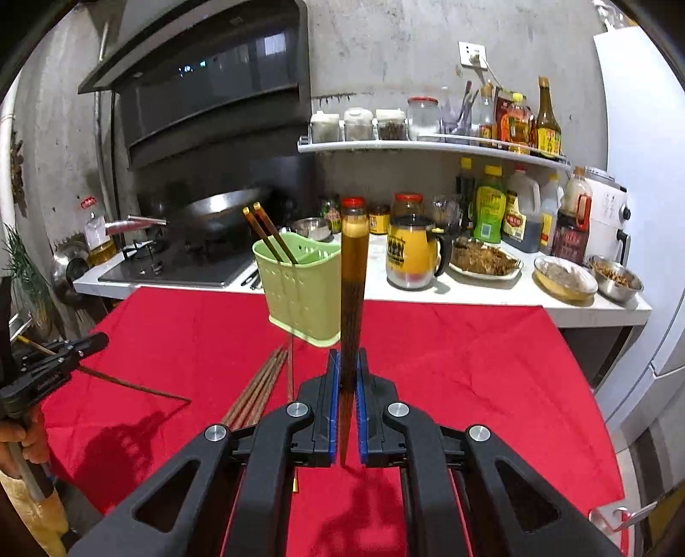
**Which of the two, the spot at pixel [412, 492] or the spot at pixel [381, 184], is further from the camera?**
spot at pixel [381, 184]

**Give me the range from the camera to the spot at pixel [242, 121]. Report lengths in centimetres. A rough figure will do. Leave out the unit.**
70

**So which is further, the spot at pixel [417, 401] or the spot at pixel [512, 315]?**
spot at pixel [512, 315]

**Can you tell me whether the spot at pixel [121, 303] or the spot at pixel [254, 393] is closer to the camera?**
spot at pixel [254, 393]

